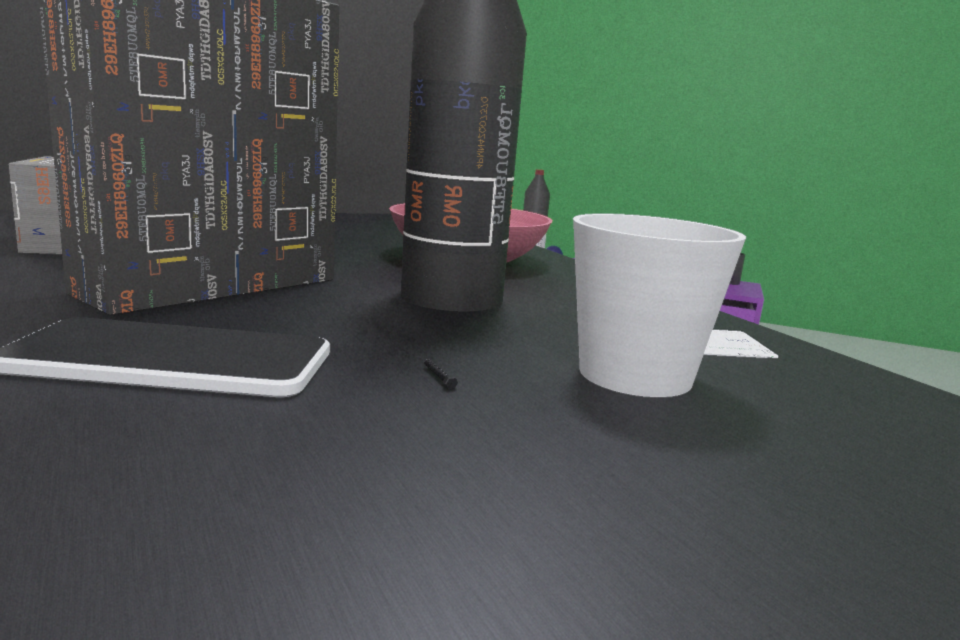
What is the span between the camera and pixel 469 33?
0.43 meters

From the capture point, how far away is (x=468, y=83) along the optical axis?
0.44 metres

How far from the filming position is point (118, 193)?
1.298ft

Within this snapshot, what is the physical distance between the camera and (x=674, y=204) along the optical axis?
3.65 metres

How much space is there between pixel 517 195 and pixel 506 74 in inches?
138.69

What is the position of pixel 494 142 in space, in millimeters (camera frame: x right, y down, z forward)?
(9, -116, 453)

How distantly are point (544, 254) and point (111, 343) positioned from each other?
1.504 feet

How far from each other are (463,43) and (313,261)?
0.19m

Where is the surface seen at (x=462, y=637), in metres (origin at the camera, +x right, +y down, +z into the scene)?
(-0.004, 0.081, 0.177)

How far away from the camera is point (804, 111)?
11.013 ft

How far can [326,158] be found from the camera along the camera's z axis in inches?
19.83

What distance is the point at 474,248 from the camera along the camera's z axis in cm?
46.8

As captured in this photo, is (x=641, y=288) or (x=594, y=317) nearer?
(x=641, y=288)

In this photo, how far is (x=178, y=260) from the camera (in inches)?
17.05

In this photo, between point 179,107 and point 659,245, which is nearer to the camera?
point 659,245

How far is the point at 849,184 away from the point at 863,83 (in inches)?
18.39

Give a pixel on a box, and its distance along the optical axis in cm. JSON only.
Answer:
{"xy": [192, 146], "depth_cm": 42.3}

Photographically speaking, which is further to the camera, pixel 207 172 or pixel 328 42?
pixel 328 42
